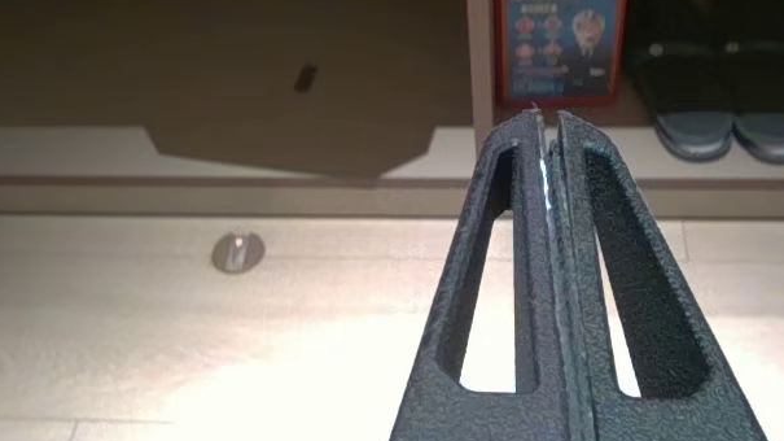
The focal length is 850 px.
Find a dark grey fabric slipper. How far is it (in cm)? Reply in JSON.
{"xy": [669, 34], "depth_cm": 99.0}
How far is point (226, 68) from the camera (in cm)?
102.7
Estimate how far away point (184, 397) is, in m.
0.839
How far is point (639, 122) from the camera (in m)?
0.944
